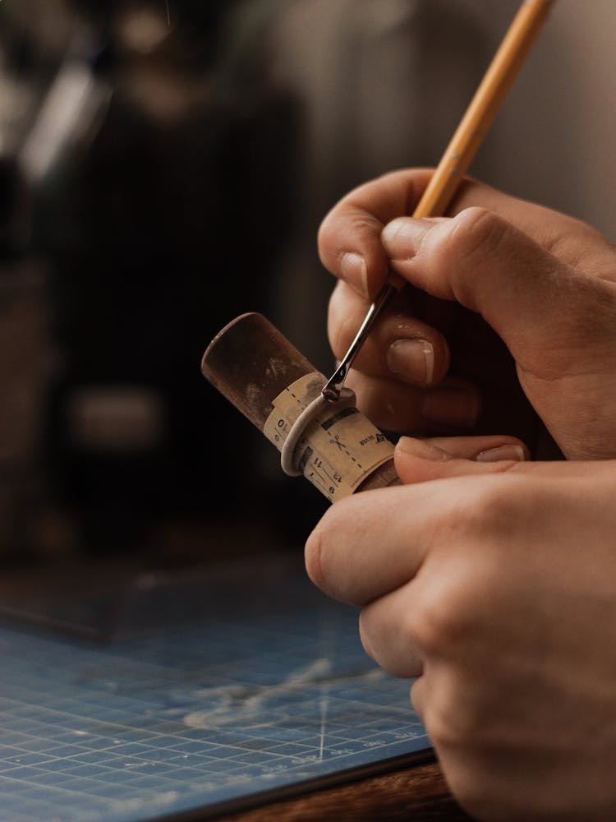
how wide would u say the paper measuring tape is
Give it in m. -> 0.028 m
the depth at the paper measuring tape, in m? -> 0.356 m
